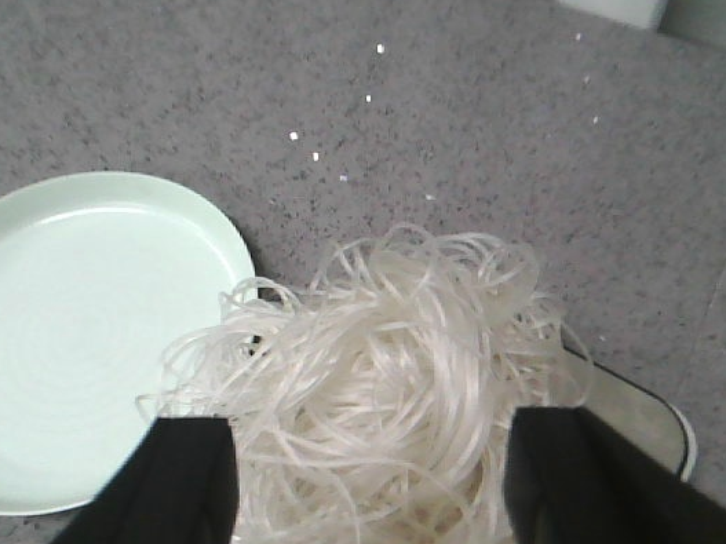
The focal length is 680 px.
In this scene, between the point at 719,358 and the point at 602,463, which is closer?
the point at 602,463

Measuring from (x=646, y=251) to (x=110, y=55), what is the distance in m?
0.36

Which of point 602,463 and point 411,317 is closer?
point 602,463

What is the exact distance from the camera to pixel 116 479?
89 mm

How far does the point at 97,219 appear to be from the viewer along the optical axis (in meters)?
0.38

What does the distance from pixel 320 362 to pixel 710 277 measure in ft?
0.79

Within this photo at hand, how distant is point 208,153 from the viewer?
0.41 meters

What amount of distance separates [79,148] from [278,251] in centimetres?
15.1

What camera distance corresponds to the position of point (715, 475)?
308 millimetres

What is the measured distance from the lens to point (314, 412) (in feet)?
0.72

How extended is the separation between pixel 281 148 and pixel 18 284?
166 millimetres

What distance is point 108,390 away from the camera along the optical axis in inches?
12.90

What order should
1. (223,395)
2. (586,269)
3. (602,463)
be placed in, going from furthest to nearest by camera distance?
(586,269) → (223,395) → (602,463)

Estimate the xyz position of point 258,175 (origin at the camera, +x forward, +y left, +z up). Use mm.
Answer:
(403, 62, 57)

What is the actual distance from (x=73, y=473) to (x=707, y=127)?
0.40 m

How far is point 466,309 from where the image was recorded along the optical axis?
0.23 m

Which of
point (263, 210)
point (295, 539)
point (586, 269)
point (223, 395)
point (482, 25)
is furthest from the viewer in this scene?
point (482, 25)

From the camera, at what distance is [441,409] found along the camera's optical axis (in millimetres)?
217

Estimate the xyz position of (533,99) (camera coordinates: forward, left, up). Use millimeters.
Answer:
(433, -108, 109)

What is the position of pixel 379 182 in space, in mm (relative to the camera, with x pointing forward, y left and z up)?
(400, -10, 53)

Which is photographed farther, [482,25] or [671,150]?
[482,25]

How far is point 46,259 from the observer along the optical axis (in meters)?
0.37

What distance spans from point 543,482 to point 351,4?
1.491 ft
